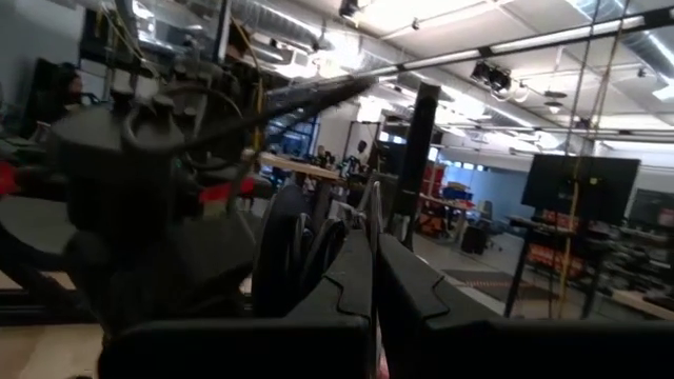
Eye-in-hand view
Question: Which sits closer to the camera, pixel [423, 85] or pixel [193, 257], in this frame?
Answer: Pixel [193, 257].

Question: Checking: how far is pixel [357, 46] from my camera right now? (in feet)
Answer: 14.4 ft.

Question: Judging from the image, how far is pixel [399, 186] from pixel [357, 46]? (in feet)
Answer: 10.4 ft.

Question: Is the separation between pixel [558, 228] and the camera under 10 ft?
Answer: Yes.

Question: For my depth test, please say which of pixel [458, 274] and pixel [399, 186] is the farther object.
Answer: Pixel [458, 274].

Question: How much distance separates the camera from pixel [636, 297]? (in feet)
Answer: 5.5 ft.

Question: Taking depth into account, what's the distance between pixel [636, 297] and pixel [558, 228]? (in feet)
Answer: 2.2 ft.

